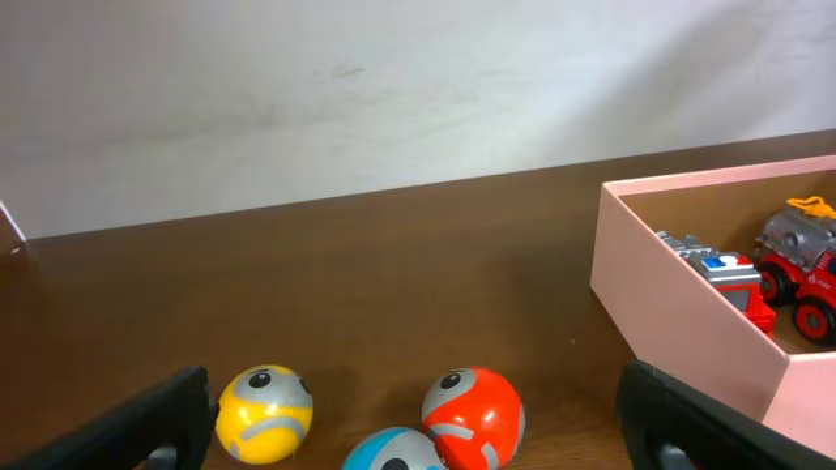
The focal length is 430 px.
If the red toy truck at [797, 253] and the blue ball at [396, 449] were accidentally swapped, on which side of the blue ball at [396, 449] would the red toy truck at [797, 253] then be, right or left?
left
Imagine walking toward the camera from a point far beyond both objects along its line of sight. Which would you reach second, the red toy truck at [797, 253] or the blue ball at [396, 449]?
the blue ball
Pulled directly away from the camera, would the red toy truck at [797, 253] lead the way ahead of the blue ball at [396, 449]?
yes
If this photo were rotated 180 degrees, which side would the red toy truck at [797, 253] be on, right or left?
left
